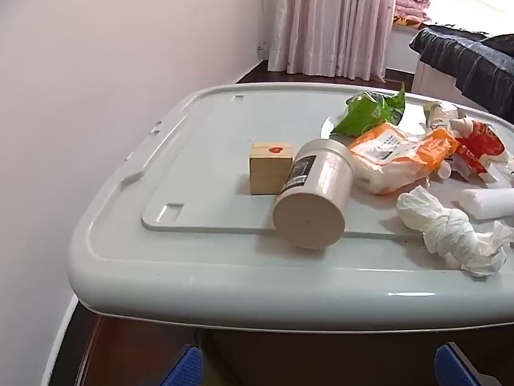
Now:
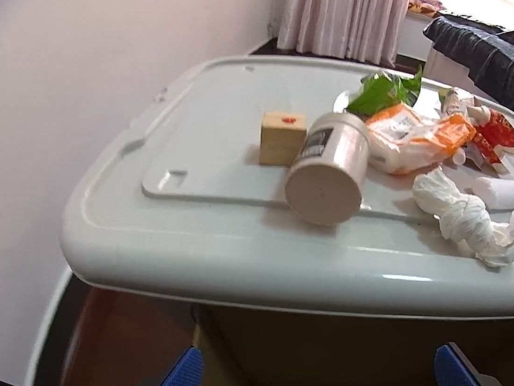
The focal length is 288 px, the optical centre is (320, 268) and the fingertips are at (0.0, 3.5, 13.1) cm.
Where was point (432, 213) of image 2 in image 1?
[417, 229]
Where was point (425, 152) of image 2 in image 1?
[407, 171]
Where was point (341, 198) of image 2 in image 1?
[325, 224]
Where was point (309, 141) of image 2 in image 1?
[294, 169]
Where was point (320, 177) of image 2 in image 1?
[304, 205]
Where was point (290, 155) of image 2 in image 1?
[278, 183]
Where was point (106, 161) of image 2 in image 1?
[107, 195]
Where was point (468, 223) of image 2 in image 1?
[451, 237]
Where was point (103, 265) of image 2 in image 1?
[109, 295]
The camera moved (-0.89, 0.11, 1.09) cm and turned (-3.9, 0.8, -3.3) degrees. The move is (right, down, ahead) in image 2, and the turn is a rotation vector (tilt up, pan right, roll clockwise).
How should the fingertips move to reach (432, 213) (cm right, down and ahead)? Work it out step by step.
Match in image 1: (417, 229)
Lens distortion: too large to triangulate
Estimated depth ≈ 19.1 cm
Right of the camera ≈ 8.0 cm
Down from the camera ≈ -3.9 cm
Offset = (right, down, depth) - fingertips = (8.0, -3.9, 19.1) - (0.0, 3.5, 13.1) = (8.0, -7.4, 6.0) cm
Between the fingers? no
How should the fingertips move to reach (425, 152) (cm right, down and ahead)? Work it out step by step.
Match in image 1: (407, 171)
Lens distortion: too large to triangulate
Estimated depth ≈ 19.4 cm
Right of the camera ≈ 7.9 cm
Down from the camera ≈ -8.7 cm
Offset = (right, down, depth) - fingertips = (7.9, -8.7, 19.4) - (0.0, 3.5, 13.1) = (7.9, -12.2, 6.3) cm
Between the fingers? no
